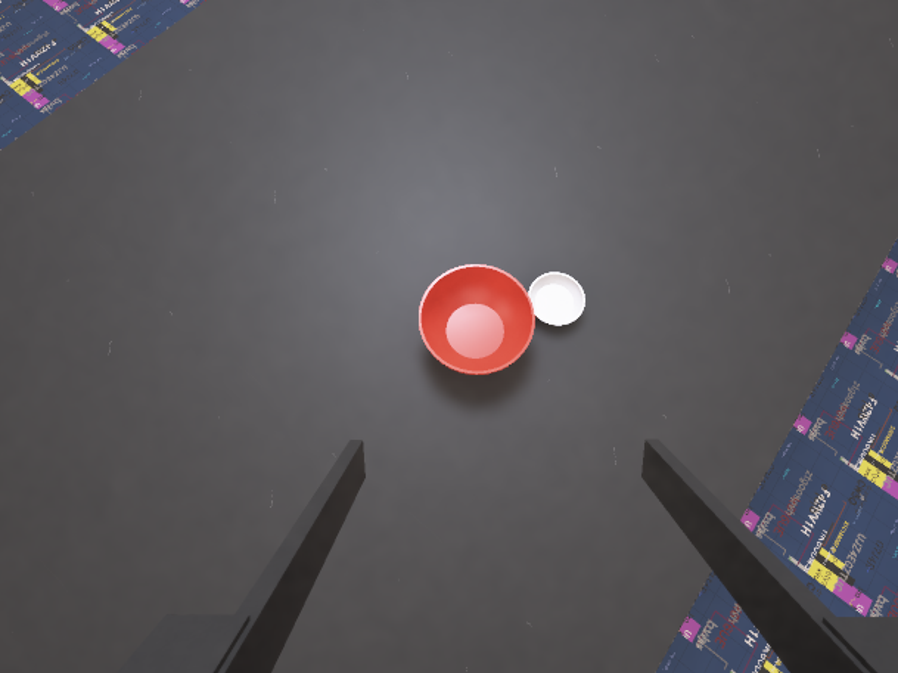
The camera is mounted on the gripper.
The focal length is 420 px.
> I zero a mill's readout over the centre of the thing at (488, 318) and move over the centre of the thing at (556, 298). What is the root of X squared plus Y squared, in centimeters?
Roughly 10.4 centimeters
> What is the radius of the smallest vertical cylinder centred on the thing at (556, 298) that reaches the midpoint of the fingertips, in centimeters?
Roughly 22.1 centimeters
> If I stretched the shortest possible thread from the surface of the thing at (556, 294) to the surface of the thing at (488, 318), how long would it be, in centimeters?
Roughly 1.6 centimeters
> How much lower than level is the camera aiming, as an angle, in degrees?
Roughly 72 deg
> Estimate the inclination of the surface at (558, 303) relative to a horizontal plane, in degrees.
Roughly 0 deg
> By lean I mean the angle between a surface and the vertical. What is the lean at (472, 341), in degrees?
Roughly 90 deg
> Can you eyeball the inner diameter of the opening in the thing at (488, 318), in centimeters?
Roughly 12.2 centimeters
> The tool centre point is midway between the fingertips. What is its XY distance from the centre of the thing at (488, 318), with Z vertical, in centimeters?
Roughly 15.9 centimeters
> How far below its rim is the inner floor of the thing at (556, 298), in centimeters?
Roughly 1.2 centimeters
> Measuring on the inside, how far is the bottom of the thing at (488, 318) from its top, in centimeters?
Roughly 4.5 centimeters
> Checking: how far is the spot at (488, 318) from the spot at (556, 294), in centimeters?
Roughly 9.0 centimeters
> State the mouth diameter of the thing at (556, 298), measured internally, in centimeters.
Roughly 6.4 centimeters
